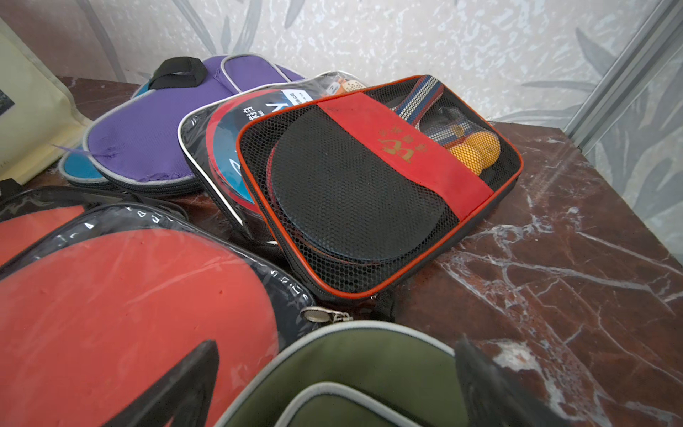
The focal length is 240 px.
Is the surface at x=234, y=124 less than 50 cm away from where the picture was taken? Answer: Yes
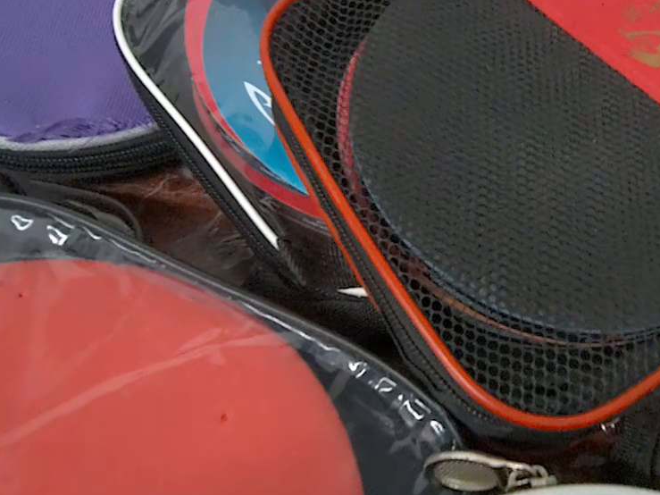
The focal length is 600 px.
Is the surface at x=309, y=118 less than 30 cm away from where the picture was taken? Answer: Yes
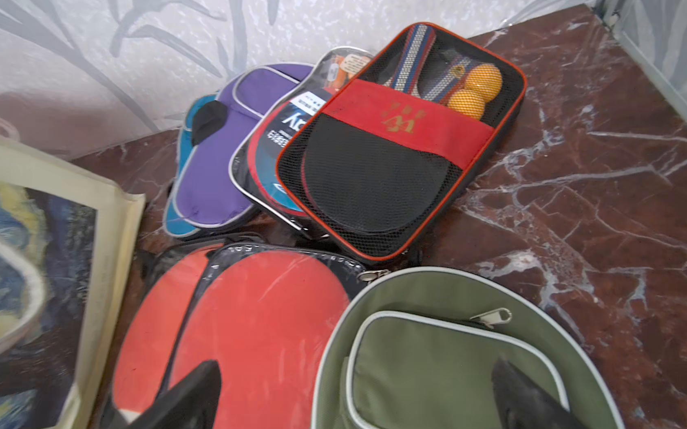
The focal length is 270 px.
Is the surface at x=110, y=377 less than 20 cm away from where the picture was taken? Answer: No
